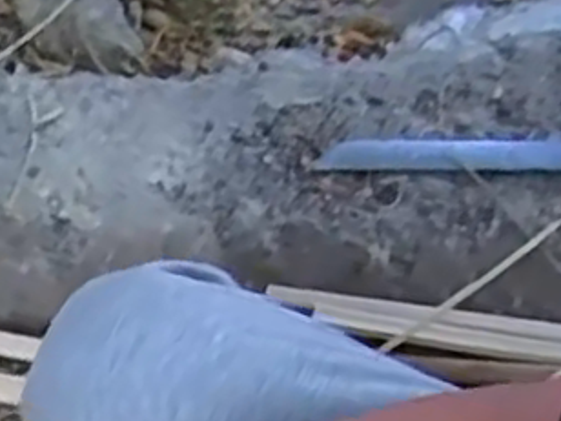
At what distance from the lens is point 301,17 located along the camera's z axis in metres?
1.302

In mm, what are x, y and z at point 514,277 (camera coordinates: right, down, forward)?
(181, 52, 902)

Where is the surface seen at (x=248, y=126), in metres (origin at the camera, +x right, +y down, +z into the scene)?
(-0.026, -0.069, 0.950)

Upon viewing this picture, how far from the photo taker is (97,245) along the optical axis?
917mm

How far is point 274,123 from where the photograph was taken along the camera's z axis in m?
0.952

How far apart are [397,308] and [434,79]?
20.9 centimetres

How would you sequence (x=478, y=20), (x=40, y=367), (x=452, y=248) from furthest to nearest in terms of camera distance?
(x=478, y=20) > (x=452, y=248) > (x=40, y=367)

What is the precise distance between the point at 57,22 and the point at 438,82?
0.470m

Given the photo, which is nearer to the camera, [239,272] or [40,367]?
[40,367]

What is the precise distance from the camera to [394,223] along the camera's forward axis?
913 mm

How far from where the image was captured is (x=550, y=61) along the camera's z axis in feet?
3.304

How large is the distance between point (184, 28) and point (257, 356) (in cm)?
88.1

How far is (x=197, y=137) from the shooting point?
95.0 centimetres

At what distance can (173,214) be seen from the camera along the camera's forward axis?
0.926m

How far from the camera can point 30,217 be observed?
924 mm

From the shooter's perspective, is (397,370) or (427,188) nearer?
(397,370)

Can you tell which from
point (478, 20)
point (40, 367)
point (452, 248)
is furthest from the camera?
point (478, 20)

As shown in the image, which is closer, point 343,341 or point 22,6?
point 343,341

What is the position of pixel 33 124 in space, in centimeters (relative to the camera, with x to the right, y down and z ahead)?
(-20.3, -7.1, 95.3)

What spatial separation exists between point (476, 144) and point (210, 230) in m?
0.226

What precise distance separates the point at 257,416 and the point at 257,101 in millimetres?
512

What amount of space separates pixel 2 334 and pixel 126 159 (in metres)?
0.171

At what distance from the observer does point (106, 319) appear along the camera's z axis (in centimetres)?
49.4
